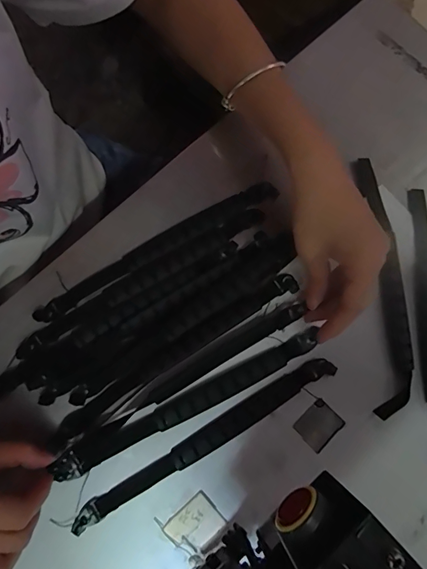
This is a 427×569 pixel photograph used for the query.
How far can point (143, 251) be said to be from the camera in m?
0.345

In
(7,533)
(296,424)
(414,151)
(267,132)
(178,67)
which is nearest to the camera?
(7,533)

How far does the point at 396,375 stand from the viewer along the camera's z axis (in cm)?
35.2

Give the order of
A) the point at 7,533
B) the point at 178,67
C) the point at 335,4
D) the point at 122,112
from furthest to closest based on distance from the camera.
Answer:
the point at 122,112 → the point at 178,67 → the point at 335,4 → the point at 7,533

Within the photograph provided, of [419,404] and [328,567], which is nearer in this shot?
[328,567]

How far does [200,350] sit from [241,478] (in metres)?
0.105

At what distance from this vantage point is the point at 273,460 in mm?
339

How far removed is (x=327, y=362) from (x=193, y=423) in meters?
0.120

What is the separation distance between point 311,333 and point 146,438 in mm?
160

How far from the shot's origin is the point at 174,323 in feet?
1.091

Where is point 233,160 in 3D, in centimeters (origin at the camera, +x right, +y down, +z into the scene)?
(1.9, -12.5, 40.1)

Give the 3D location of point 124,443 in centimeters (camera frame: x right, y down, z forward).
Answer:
(-7.2, 12.6, 32.5)

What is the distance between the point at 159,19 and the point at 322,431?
1.239ft

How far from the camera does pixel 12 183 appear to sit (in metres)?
0.301

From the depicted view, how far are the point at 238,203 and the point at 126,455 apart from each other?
0.750ft

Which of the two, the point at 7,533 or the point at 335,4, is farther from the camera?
the point at 335,4

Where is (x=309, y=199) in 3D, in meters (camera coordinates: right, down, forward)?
(0.068, -0.062, 0.293)

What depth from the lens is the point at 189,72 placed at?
0.869 meters

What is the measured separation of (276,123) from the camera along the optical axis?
0.301m

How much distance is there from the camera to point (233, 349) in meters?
0.339

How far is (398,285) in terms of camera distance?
362 millimetres

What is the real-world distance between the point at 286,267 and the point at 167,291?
4.11 inches

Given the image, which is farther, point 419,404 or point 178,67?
point 178,67
